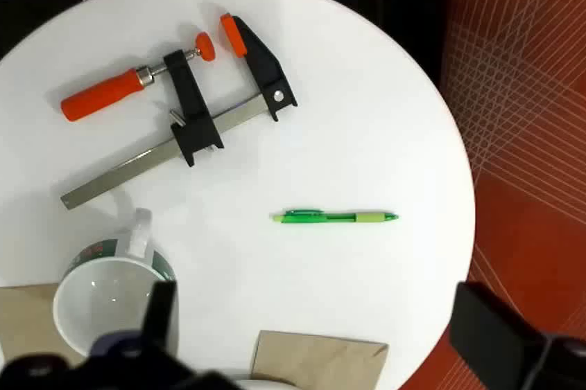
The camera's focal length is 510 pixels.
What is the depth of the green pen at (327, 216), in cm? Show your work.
Physical span ≈ 13.7 cm
Edges: (272, 216), (397, 216)
Span in the image = 397 - 272 = 125 px
Distance = focal length * physical span / span in the image = 510 * 13.7 / 125 = 55.9 cm
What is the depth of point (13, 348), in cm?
61.7
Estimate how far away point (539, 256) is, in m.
0.910
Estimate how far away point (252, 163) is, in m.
0.530
